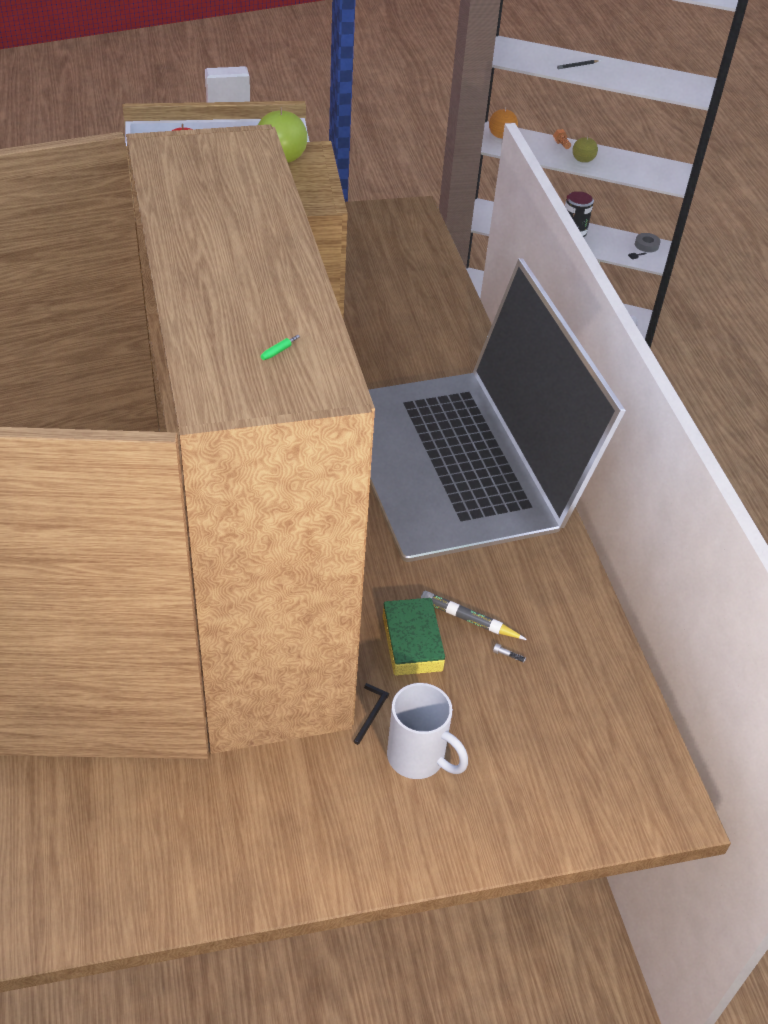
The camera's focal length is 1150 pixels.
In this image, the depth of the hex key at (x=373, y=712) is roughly one hundred forty-one centimetres.
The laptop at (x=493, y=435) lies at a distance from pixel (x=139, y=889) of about eighty-five centimetres.
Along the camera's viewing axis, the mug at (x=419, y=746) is one hundred thirty centimetres out.
